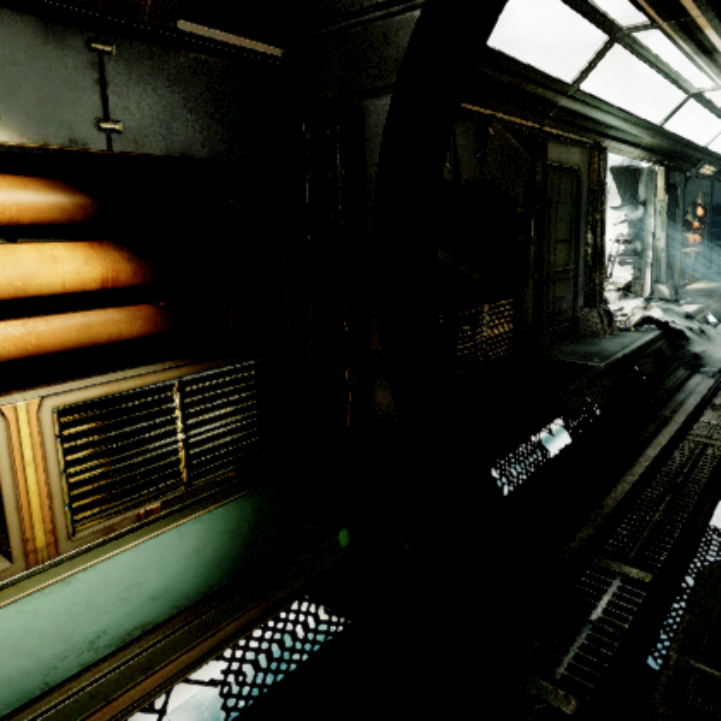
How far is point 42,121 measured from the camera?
2634mm

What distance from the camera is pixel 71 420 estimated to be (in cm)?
299

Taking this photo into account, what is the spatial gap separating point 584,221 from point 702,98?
3411 mm

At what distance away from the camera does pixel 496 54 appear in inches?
178

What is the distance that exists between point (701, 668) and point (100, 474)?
323 cm

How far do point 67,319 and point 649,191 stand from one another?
10580 mm

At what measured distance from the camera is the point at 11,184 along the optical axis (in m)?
2.67

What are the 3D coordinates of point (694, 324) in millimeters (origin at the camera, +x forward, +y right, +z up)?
(8281, 5373, 598)

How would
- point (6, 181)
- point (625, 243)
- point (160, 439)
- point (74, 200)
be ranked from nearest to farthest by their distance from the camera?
point (6, 181), point (74, 200), point (160, 439), point (625, 243)

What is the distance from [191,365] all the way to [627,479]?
352 centimetres

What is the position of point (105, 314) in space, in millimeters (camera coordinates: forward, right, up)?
(3125, -1351, 272)

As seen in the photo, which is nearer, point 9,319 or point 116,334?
point 9,319

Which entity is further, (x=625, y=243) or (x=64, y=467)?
(x=625, y=243)

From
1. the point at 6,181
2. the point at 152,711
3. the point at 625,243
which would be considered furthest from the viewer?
the point at 625,243

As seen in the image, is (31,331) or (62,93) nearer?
(62,93)

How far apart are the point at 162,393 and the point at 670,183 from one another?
11.1m

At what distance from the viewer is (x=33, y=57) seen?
8.40ft

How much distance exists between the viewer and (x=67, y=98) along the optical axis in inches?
106

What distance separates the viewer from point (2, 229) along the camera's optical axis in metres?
2.74

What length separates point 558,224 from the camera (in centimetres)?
690

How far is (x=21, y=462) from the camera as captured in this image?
2847 millimetres

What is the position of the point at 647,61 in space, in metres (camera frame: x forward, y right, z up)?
(6.10, 3.52, 3.67)

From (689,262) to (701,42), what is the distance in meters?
8.67
